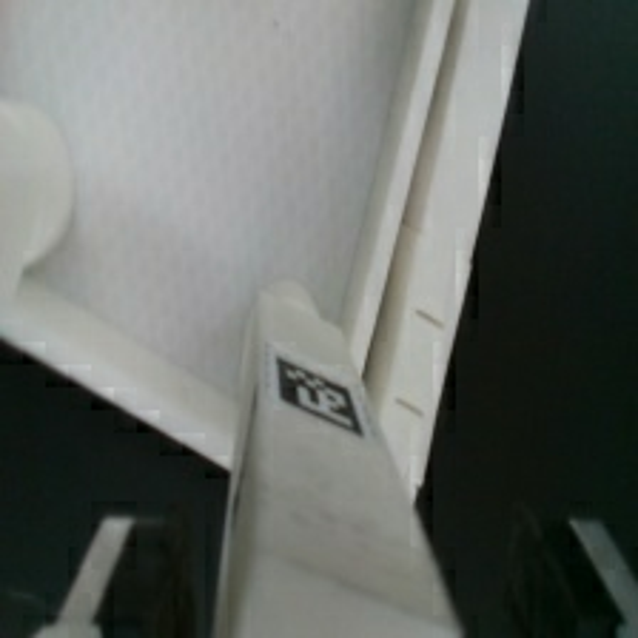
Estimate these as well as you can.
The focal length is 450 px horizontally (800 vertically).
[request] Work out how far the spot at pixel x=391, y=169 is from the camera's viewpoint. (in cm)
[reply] 16.0
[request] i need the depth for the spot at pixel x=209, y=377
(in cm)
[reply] 18.3
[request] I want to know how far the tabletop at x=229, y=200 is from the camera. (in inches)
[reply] 6.9
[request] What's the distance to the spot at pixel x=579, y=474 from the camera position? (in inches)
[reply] 8.3
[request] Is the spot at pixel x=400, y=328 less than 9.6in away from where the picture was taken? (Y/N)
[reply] Y
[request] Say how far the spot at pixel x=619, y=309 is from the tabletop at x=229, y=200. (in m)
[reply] 0.173
